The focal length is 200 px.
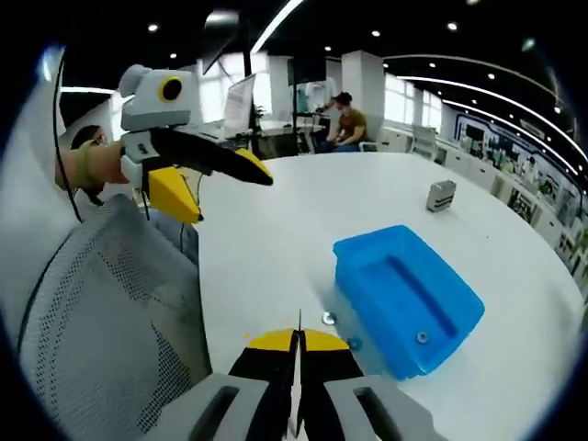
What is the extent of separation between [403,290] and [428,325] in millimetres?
59

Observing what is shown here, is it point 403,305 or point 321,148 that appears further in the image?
point 321,148

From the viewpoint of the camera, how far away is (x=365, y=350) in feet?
0.53

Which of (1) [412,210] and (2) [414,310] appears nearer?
(2) [414,310]

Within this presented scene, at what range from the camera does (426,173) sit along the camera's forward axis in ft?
2.10

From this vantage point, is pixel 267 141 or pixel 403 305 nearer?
pixel 403 305

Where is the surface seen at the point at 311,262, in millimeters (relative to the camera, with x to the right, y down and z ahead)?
(21, 38, 266)

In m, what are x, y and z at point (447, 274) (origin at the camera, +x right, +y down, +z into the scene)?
(0.179, 0.046, 0.174)

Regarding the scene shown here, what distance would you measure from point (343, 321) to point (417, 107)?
20.060 feet

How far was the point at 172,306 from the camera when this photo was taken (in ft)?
0.61

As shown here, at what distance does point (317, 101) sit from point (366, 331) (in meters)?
2.62

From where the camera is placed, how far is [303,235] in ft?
1.03

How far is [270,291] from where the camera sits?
0.741ft

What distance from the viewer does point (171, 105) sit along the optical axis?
0.425 feet

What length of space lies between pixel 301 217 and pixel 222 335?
247 millimetres

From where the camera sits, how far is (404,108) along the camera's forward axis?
3.73 meters

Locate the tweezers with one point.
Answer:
(299,333)

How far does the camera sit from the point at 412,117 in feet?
12.85
